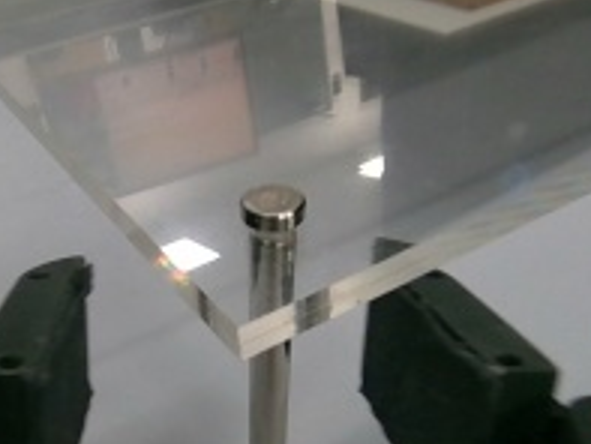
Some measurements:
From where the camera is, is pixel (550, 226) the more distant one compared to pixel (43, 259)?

Yes.

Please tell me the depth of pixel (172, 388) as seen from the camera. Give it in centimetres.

I'd estimate 13 centimeters.

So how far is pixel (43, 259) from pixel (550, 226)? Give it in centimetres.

Looks like 13 centimeters.

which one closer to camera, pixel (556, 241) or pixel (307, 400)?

Pixel (307, 400) is the nearer one.

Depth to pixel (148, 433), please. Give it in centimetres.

Around 13 centimeters.

